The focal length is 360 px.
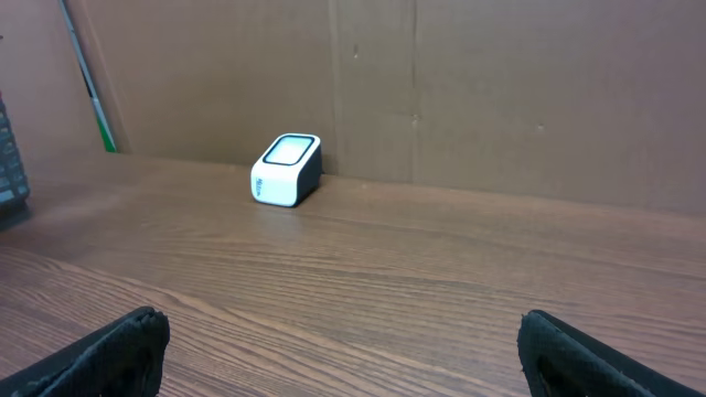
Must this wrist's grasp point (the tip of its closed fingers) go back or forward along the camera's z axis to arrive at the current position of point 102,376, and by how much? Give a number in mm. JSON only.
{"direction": "back", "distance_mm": 23}

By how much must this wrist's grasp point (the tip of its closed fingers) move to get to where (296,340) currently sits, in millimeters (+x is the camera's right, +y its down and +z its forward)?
(-50, 98, 237)

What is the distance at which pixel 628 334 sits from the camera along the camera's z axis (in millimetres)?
318

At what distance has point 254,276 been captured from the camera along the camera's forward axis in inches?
16.63

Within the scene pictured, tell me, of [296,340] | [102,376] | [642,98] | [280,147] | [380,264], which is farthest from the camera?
[280,147]

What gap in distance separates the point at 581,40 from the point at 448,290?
1.252 feet

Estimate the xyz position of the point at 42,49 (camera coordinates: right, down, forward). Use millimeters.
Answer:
(-767, -369, 885)

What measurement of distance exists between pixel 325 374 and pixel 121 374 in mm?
245

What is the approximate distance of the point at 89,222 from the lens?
0.575m

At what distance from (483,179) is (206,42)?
59.9 cm

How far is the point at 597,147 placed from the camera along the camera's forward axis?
1.691ft

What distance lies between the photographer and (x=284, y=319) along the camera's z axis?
0.358m

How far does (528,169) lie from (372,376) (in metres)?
0.425

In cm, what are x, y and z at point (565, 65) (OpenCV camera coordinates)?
(29.9, -18.2, 49.2)

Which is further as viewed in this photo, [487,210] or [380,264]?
[487,210]

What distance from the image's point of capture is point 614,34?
1.499 ft

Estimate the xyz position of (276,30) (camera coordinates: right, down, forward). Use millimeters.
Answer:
(-132, -300, 641)

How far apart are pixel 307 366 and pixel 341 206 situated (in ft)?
0.998

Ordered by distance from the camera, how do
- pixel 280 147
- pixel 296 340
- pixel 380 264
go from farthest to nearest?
pixel 280 147
pixel 380 264
pixel 296 340

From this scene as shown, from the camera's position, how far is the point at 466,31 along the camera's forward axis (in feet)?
1.711

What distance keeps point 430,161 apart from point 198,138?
55.3cm

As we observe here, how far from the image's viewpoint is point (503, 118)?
0.549m

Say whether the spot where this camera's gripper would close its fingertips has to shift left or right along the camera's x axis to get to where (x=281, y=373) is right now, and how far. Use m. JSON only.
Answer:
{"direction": "left", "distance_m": 0.057}

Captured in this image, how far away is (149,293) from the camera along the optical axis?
0.402 m

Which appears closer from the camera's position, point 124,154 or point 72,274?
point 72,274

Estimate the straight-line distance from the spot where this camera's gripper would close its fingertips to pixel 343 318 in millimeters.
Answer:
274

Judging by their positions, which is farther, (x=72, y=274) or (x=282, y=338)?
(x=72, y=274)
